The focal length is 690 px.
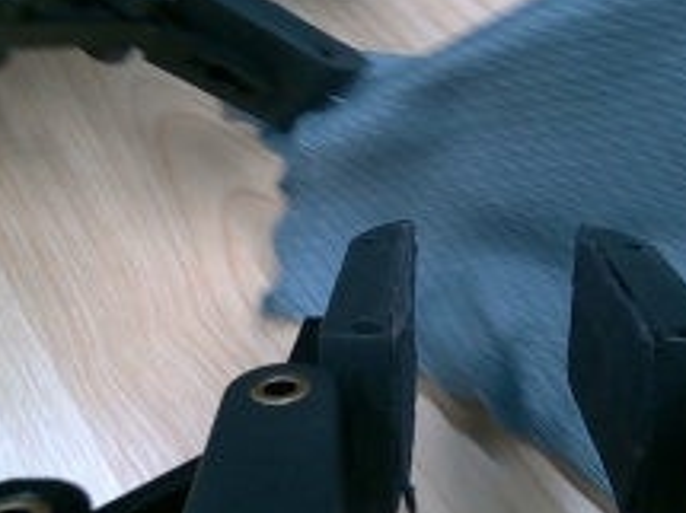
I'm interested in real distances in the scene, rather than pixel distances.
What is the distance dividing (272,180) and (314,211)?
0.01 metres

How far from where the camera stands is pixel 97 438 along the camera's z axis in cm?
13.1

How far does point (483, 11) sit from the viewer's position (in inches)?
7.03

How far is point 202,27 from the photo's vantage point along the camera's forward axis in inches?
5.46

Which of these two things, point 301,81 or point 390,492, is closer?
point 390,492

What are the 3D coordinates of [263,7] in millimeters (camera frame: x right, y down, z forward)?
(-15, -50, 141)

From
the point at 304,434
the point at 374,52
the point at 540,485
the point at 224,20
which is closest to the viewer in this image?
the point at 304,434

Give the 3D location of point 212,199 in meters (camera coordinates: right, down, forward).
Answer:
(-0.028, -0.012, 0.156)

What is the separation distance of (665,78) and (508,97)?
3.2 cm

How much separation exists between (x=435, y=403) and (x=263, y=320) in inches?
1.48

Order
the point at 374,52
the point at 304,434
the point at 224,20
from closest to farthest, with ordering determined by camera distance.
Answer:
the point at 304,434 < the point at 224,20 < the point at 374,52

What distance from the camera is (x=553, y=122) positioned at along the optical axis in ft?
0.46

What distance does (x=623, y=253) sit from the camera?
8.6cm

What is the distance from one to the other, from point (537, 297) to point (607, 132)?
41 millimetres

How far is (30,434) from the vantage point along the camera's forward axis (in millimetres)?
133

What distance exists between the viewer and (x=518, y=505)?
115mm

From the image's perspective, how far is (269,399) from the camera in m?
0.07

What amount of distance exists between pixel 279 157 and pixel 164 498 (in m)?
0.10

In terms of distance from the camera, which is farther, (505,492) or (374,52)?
(374,52)

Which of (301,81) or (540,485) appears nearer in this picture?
(540,485)

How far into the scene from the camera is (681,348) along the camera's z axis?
0.217 feet

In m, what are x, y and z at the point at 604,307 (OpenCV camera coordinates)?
(0.032, 0.006, 0.082)
